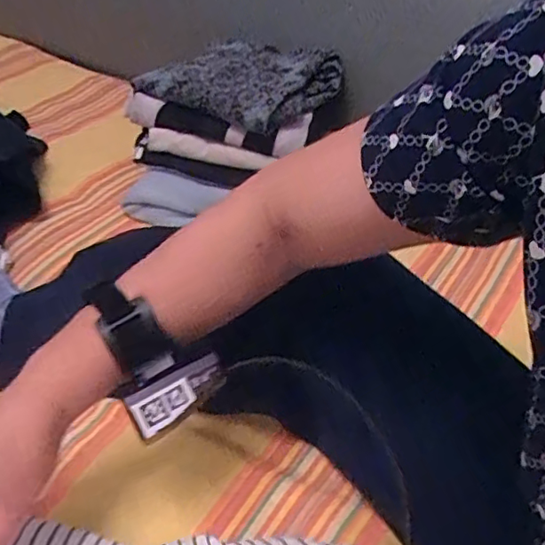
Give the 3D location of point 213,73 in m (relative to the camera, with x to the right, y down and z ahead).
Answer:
(-0.074, -0.250, 0.713)

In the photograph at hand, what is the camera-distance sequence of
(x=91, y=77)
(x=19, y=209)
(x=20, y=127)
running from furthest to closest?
(x=91, y=77)
(x=20, y=127)
(x=19, y=209)

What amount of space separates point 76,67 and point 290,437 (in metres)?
0.781

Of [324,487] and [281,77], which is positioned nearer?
[324,487]

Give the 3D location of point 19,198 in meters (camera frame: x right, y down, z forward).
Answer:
(-0.313, -0.092, 0.707)

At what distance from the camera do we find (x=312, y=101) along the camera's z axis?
72.2 centimetres

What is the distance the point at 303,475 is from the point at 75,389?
23.9 cm

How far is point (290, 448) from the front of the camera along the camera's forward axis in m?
0.527

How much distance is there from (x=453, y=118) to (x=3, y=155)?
0.620m

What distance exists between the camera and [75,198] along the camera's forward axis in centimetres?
77.8

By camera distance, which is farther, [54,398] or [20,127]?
[20,127]

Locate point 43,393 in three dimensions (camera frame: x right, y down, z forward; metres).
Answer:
(-0.146, 0.077, 0.362)

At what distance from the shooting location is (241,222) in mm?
373

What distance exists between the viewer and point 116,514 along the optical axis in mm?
456

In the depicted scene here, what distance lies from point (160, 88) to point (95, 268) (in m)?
0.257

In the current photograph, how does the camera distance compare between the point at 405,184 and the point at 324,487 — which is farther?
the point at 324,487

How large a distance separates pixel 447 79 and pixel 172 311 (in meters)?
0.214

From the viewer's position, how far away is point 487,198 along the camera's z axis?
27.5 centimetres

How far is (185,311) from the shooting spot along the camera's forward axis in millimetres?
373

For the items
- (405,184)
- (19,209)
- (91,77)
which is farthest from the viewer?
(91,77)

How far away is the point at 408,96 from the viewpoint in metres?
0.298

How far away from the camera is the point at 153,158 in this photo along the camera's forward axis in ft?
2.444

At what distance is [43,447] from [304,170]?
0.778 ft
